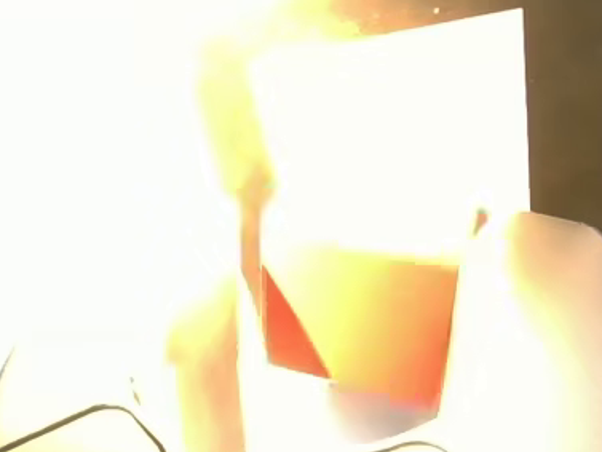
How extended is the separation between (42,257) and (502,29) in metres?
0.150

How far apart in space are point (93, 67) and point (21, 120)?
30 mm

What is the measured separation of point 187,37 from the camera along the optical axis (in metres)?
0.155

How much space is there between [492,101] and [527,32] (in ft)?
0.052

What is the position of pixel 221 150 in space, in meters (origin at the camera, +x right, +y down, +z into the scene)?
(-0.022, -0.020, 0.169)

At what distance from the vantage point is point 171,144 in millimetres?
170

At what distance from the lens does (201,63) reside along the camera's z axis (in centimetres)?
15.8

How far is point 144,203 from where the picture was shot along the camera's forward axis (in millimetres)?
181

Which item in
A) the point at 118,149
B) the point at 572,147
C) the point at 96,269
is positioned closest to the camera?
the point at 572,147

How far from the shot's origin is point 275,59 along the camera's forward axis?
0.506 feet

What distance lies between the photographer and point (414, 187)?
16.4 centimetres

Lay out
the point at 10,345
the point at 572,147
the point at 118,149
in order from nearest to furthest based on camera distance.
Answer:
the point at 572,147, the point at 118,149, the point at 10,345

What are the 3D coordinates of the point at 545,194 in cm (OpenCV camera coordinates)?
(5.9, -0.7, 15.9)

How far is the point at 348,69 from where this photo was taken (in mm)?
153

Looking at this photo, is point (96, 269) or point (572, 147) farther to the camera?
point (96, 269)

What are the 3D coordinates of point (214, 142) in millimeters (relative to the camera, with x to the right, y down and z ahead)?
(-23, -22, 168)

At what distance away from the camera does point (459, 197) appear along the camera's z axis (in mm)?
163

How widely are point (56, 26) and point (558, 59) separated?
0.121 meters

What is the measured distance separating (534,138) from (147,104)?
9.7 centimetres

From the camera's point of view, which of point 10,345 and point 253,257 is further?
point 10,345

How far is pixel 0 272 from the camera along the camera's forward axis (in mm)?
206

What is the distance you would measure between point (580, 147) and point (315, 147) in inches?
2.43
